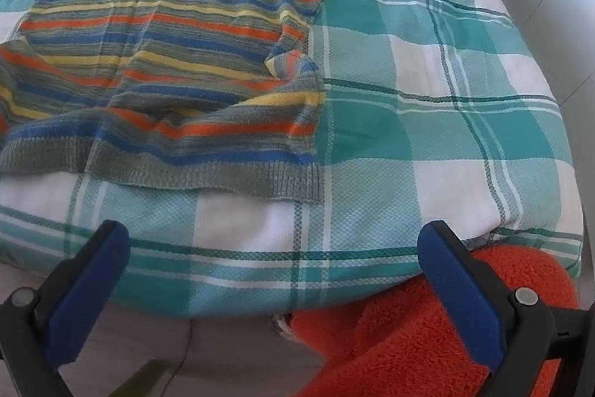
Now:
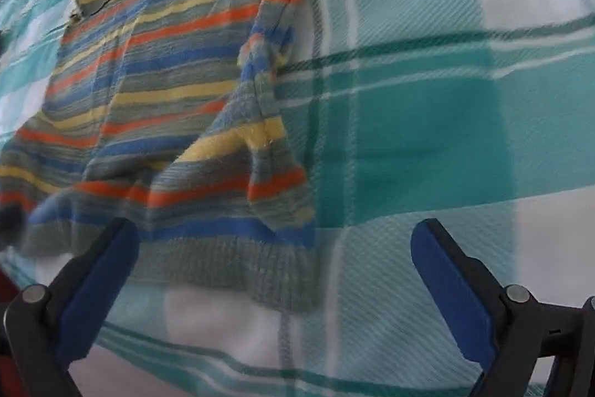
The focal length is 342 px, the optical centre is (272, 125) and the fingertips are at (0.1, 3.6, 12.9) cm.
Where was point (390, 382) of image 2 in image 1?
[364, 248]
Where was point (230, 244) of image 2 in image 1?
[260, 166]
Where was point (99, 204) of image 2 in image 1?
[127, 130]
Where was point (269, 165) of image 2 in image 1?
[312, 116]
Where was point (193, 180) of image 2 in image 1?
[254, 118]
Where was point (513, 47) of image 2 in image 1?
[409, 101]
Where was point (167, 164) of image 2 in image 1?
[209, 110]
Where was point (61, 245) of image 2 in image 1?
[65, 162]
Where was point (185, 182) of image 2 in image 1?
[245, 119]
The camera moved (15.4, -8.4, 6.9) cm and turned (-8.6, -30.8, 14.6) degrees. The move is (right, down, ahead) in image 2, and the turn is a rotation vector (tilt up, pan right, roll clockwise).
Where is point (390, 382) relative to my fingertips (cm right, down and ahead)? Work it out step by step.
Same point in image 1: (364, 248)
Lens distortion: noticeable, but triangulation still works here
With the camera's turn undone = (364, 248) rotated by (8.6, 30.8, -14.6) degrees = (648, 164)
Shift in x = 648 - 390 = 258 px
Pixels from centre = 648 - 272 = 376 px
Depth = (focal length * move right - pixels from centre * move ahead) / shift = (342 * 15.4 - 376 * 6.9) / 258 = (5266.8 - 2594.4) / 258 = 2672.4 / 258 = 10.4 cm
Right of the camera ≈ 4.8 cm
Down from the camera ≈ 10.5 cm
From the fingertips = (right, down, depth) - fingertips = (4.8, 10.5, 10.4) - (0.1, 3.6, 12.9) = (4.7, 6.9, -2.5) cm
Would closing now pinch that exact spot? no
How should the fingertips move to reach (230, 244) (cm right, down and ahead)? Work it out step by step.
Same point in image 1: (260, 166)
Lens distortion: small
With the camera's turn undone = (260, 166) rotated by (8.6, 30.8, -14.6) degrees = (463, 92)
Shift in x = 463 - 230 = 233 px
Pixels from centre = 463 - 272 = 191 px
Depth = (focal length * move right - pixels from centre * move ahead) / shift = (342 * 15.4 - 191 * 6.9) / 233 = (5266.8 - 1317.9) / 233 = 3948.9 / 233 = 16.9 cm
Right of the camera ≈ -2.2 cm
Down from the camera ≈ 6.2 cm
From the fingertips = (right, down, depth) - fingertips = (-2.2, 6.2, 16.9) - (0.1, 3.6, 12.9) = (-2.3, 2.6, 4.0) cm
Would closing now pinch that exact spot? no
